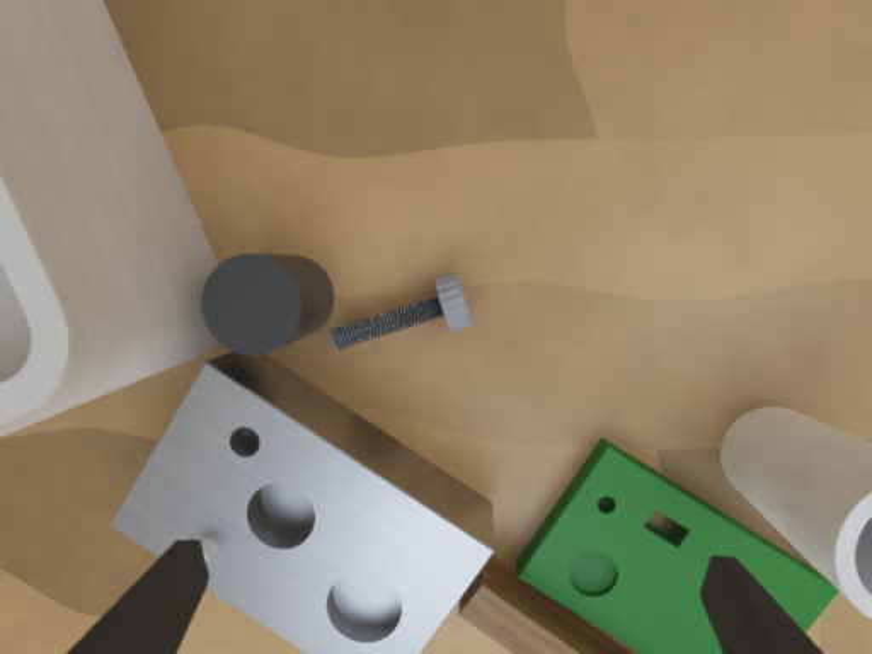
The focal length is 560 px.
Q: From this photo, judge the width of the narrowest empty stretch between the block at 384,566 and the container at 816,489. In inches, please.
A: 3 inches
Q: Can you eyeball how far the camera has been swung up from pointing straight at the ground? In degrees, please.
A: 8 deg
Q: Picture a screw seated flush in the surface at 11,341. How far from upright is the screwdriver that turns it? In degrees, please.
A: 0 deg
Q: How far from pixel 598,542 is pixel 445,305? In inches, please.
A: 4 inches
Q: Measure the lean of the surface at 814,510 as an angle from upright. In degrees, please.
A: 2 deg
